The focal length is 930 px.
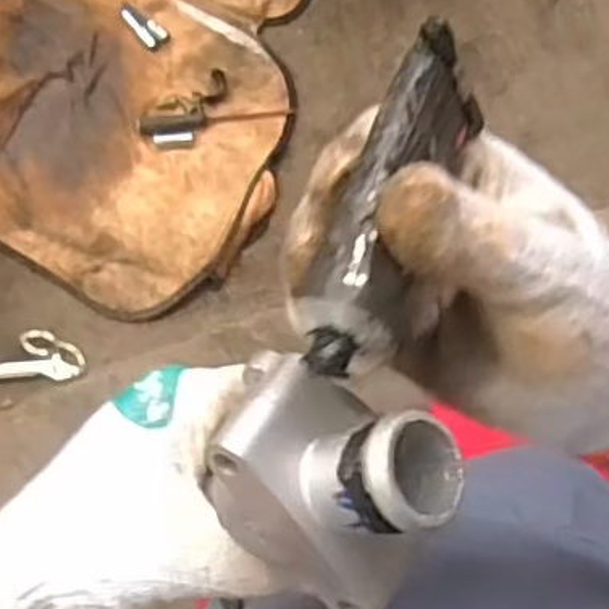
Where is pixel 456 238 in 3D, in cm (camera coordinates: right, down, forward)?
(4.1, -1.8, 25.5)

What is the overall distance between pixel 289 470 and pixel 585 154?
1377 millimetres

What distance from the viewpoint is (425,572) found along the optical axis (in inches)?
16.93

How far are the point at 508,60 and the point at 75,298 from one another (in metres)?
0.81

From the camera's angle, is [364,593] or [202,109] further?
[202,109]

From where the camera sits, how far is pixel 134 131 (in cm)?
148.8

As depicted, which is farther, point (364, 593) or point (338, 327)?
point (364, 593)

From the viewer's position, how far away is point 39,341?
147.7 centimetres

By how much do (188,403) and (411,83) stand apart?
0.14 metres

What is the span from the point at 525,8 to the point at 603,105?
201 mm

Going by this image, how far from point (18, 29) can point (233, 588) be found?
138.3cm

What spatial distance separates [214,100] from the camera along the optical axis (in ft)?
4.92

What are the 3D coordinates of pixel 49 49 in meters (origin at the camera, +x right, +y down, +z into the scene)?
(-0.417, -0.417, 1.489)

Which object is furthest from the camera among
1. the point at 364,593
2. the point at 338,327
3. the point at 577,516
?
the point at 577,516

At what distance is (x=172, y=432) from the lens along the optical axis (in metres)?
0.33

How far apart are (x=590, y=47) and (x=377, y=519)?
4.584 feet

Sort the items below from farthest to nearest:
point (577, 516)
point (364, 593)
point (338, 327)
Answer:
1. point (577, 516)
2. point (364, 593)
3. point (338, 327)

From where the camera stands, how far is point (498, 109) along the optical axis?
1539mm

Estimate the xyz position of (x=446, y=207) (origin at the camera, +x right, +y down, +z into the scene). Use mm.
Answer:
(38, -26, 248)

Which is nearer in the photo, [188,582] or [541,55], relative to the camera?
[188,582]

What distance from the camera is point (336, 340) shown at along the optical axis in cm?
25.1

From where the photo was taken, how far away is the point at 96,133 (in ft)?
4.88

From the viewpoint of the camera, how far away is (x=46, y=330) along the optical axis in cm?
148.4
